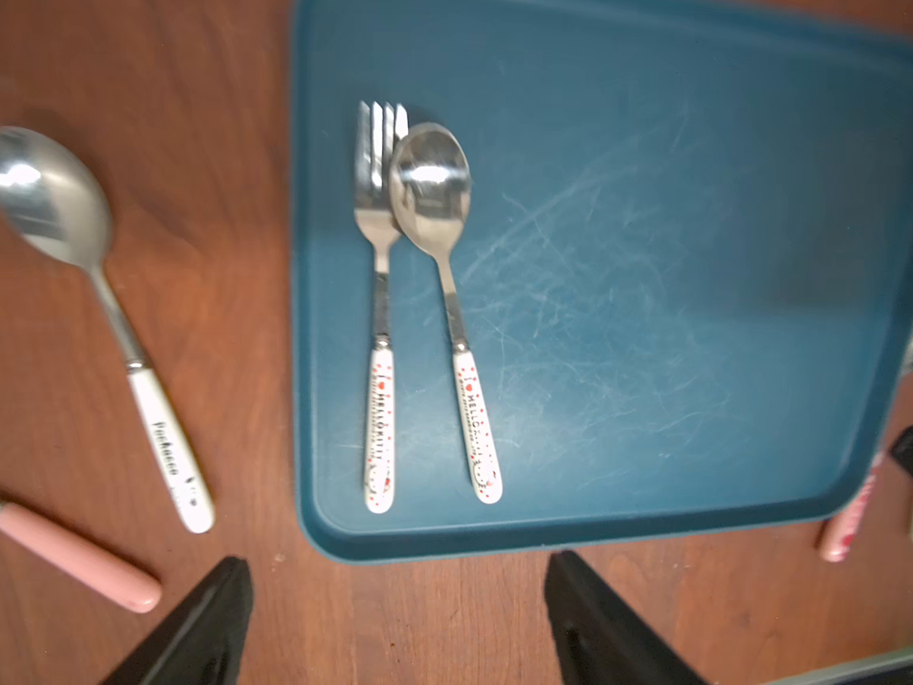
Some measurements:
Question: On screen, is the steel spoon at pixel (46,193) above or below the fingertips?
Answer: above

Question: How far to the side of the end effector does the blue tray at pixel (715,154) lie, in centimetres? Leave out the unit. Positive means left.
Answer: -16.5

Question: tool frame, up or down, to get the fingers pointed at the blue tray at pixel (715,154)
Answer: up

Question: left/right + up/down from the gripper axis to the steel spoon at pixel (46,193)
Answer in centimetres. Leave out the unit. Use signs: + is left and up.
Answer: (+13.2, +6.5)

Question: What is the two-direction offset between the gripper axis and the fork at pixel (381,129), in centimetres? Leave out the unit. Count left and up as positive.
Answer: (+1.0, +8.4)

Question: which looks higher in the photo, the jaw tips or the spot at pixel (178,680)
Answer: the jaw tips

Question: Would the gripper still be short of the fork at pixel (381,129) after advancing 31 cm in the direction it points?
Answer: no

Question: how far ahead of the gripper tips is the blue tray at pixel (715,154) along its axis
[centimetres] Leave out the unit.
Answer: 16.5

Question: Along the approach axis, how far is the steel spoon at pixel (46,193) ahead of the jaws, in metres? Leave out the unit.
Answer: 0.090

